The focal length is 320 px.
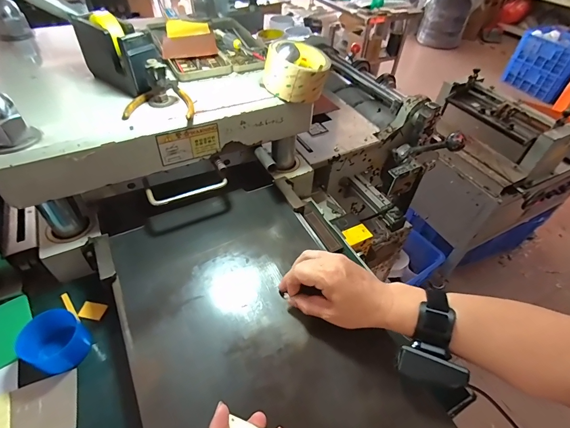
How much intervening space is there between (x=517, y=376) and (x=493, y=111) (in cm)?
128.7

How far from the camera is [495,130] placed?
121.0 cm

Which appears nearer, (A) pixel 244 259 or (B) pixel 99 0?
(A) pixel 244 259

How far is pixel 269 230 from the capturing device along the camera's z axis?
50.1cm

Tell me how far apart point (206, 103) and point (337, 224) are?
0.33 m

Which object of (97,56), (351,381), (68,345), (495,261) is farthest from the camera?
(495,261)

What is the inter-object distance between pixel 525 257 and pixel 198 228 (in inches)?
71.99

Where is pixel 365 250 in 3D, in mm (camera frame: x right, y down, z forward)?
(161, 73, 635)

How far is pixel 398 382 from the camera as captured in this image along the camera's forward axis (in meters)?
0.36

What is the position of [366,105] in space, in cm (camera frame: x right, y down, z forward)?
(20.2, -26.8, 79.0)

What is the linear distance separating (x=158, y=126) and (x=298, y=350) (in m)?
0.33

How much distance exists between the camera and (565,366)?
0.984 feet

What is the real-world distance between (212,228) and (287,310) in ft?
0.57

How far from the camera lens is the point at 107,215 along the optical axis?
0.50 m

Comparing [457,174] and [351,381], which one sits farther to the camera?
[457,174]

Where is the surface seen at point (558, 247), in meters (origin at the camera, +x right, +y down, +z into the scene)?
(1.471, 0.179, 1.720)

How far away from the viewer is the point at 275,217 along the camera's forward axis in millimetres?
518

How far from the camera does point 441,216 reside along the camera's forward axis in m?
1.40

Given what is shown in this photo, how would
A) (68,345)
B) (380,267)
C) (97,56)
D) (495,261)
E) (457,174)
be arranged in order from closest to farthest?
(68,345), (97,56), (380,267), (457,174), (495,261)

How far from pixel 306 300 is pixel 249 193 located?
0.23m

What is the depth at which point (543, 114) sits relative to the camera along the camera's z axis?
3.872 feet

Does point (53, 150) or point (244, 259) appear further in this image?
point (244, 259)

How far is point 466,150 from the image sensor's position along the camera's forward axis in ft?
4.30
